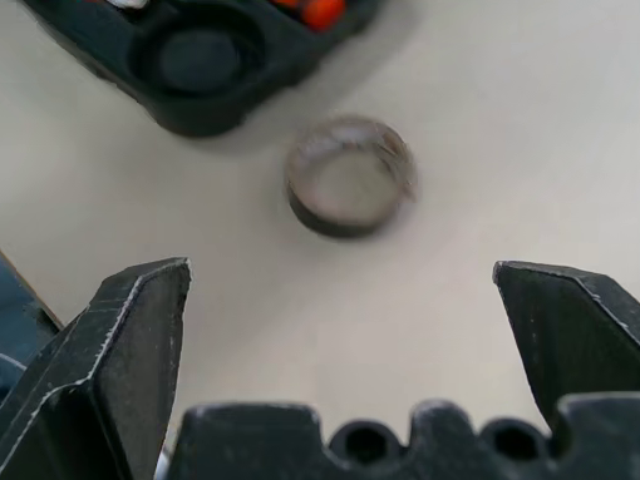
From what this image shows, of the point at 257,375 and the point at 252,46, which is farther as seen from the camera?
the point at 252,46

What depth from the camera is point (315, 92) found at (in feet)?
0.781

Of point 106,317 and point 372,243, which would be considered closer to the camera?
point 106,317

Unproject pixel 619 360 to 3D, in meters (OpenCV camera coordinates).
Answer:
(0.040, 0.016, 0.067)

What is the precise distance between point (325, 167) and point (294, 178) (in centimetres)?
1.5

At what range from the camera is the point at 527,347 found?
92mm

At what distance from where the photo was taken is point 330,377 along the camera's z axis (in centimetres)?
18.6

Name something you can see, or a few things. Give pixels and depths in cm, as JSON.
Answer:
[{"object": "roll", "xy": [349, 176], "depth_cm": 21.6}]

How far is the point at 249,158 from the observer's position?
223 mm

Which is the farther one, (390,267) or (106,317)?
(390,267)

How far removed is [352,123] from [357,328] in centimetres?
9.4

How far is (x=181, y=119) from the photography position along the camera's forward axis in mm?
209

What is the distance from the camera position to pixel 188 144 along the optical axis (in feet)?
0.736

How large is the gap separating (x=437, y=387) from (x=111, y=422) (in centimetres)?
14.6

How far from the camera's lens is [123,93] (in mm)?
234

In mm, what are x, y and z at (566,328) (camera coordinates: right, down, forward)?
(39, 14, 79)

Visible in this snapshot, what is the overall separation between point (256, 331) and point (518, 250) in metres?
0.114

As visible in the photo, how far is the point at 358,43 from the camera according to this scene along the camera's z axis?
0.250m
